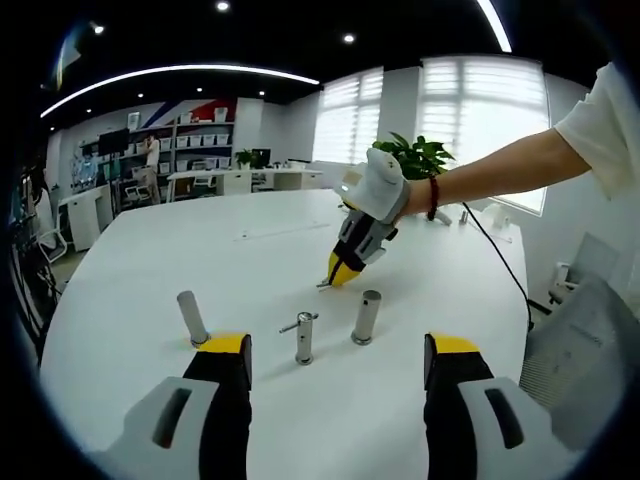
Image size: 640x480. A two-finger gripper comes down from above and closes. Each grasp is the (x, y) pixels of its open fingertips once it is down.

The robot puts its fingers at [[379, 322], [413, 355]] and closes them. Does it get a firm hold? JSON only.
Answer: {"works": false, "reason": "finger_hits_object"}

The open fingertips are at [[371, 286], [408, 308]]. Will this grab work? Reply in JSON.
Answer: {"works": false, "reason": "misses"}

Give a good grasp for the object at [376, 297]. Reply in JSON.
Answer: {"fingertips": [[348, 312], [385, 321]]}

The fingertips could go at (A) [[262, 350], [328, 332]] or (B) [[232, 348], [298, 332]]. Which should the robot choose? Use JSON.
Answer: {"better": "A", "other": "finger_hits_object"}

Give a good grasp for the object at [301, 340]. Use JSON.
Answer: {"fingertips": [[279, 326], [326, 356]]}

